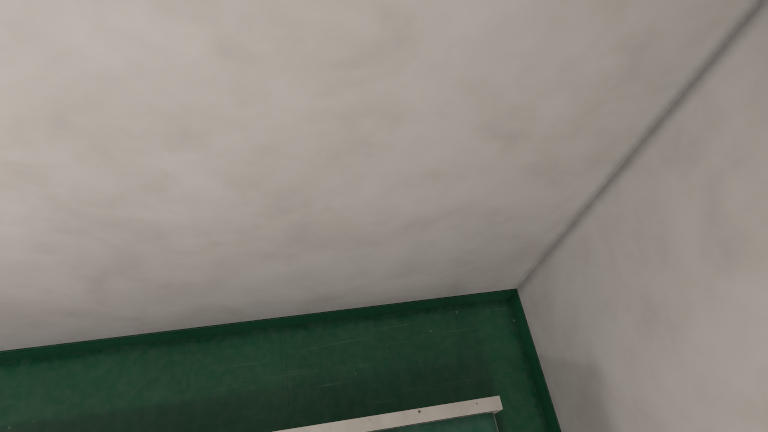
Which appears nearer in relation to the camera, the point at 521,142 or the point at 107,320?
the point at 521,142

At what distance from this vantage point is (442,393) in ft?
8.275

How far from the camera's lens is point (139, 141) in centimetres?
128.1

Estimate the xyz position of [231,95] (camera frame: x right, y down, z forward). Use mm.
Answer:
(-352, -278, 1199)

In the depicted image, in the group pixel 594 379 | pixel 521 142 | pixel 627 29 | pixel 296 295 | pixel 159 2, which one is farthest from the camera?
pixel 296 295

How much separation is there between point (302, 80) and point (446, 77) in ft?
1.141

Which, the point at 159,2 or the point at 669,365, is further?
the point at 669,365

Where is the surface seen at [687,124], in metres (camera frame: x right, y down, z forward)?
(0.862, -0.260, 1.477)

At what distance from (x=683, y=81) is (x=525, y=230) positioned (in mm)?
840

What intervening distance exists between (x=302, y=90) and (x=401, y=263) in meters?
1.120

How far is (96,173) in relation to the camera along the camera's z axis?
4.458 ft

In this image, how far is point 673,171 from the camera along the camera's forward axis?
154.7cm

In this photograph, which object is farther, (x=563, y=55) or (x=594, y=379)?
(x=594, y=379)

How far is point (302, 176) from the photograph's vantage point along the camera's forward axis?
5.004ft

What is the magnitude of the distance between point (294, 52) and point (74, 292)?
139.6 centimetres

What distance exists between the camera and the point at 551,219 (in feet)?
6.770

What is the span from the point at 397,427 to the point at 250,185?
0.891m

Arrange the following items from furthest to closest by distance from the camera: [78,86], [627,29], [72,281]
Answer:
[72,281] → [627,29] → [78,86]

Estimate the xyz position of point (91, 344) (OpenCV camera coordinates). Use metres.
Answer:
(-1.339, 0.588, 2.381)

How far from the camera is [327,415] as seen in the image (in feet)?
7.920

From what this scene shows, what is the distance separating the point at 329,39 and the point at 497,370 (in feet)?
6.603

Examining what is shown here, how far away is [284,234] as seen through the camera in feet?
5.932

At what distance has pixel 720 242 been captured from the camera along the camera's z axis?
1400mm
